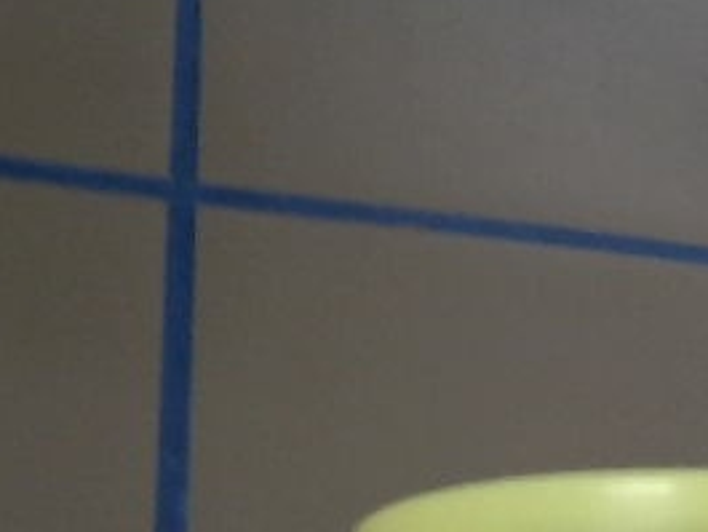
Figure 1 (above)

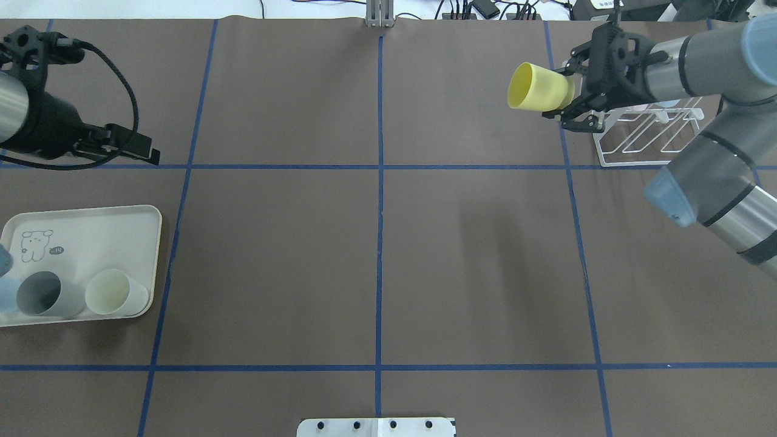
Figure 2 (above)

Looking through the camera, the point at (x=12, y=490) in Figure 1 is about 37.8 centimeters away.
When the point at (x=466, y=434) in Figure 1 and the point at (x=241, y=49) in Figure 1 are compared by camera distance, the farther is the point at (x=241, y=49) in Figure 1.
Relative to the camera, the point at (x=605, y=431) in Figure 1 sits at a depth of 44.1 centimeters.
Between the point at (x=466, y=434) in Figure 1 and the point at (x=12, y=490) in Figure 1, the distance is 14.6 centimeters.
